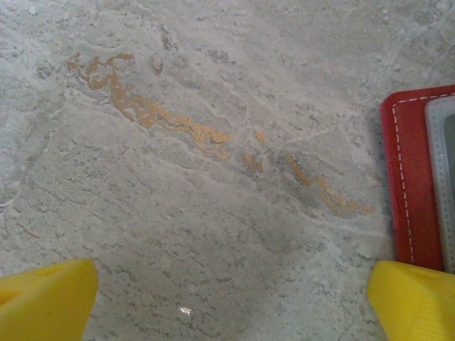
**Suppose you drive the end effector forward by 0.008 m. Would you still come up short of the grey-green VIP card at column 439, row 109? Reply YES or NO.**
YES.

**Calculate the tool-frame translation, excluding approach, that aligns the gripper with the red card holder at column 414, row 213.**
Right: 5.7 cm; up: 2.2 cm.

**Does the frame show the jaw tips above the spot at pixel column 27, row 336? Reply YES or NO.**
YES.

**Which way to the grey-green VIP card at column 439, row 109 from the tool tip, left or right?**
Right.

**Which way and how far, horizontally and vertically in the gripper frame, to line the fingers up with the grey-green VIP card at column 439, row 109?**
Right: 6.4 cm; up: 5.2 cm.

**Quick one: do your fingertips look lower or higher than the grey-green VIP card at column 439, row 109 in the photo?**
Lower.

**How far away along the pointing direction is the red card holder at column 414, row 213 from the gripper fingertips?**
About 0.5 cm.

